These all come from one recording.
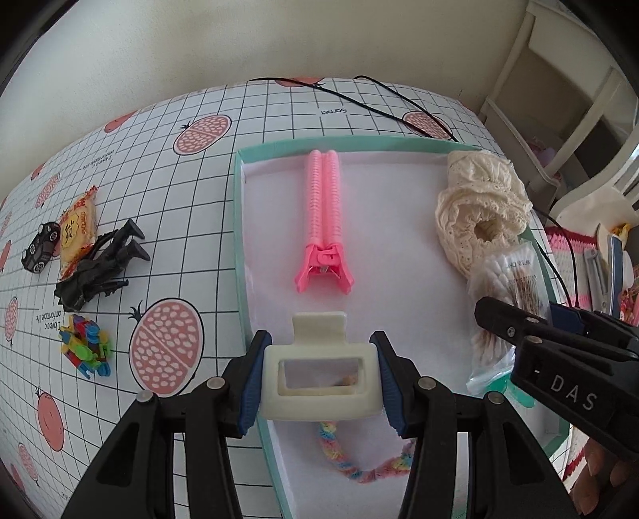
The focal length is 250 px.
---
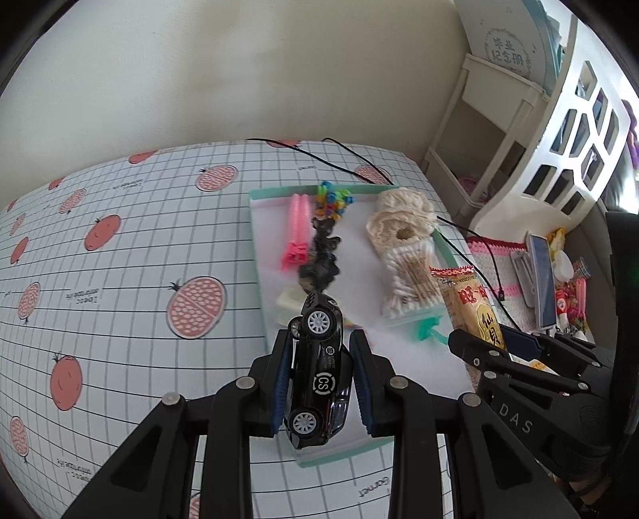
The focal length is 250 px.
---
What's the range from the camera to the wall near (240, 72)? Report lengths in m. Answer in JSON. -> {"result_m": 0.337}
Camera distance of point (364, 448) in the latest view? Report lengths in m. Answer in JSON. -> {"result_m": 0.156}
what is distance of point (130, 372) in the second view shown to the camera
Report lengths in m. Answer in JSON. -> {"result_m": 0.175}
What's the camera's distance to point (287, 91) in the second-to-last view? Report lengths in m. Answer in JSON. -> {"result_m": 0.246}
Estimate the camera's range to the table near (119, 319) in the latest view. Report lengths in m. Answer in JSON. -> {"result_m": 0.200}
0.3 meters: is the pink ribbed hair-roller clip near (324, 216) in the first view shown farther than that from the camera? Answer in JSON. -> {"result": false}
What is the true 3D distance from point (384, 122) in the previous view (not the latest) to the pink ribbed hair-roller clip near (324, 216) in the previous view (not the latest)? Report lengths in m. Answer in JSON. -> {"result_m": 0.172}
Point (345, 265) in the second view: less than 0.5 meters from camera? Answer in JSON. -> {"result": true}
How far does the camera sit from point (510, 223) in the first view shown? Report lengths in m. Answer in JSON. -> {"result_m": 0.144}
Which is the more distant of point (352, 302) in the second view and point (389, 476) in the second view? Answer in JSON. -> {"result": "point (352, 302) in the second view"}
